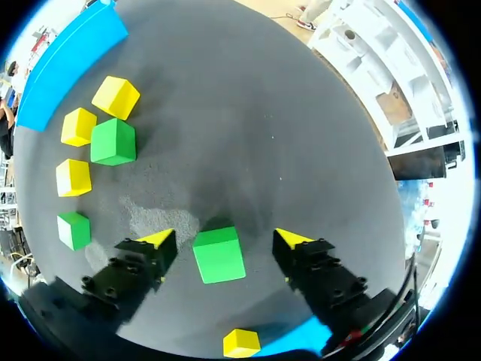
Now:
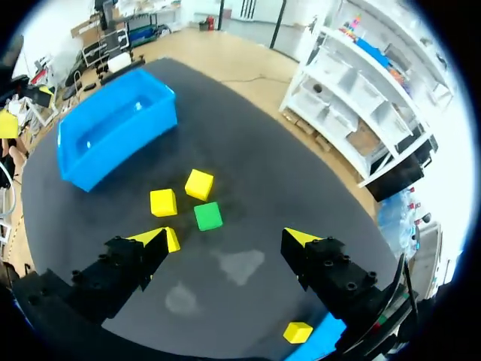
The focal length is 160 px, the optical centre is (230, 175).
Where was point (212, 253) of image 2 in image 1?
[116, 199]
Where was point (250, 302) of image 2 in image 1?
[166, 288]
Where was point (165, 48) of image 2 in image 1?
out of view
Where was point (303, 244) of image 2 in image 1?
on the gripper
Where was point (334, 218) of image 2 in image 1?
[351, 184]
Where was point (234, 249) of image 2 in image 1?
[143, 200]
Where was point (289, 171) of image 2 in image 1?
[276, 77]
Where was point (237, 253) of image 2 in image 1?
[147, 208]
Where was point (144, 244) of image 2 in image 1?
on the gripper
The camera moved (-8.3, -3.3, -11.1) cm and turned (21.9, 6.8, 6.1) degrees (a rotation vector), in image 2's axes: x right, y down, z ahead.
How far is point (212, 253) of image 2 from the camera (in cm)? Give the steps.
In image 1: (116, 199)
Lens distortion: too large to triangulate
Depth: about 19.3 cm
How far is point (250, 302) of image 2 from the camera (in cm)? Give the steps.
In image 1: (166, 288)
Lens distortion: too large to triangulate
Depth: about 16.6 cm
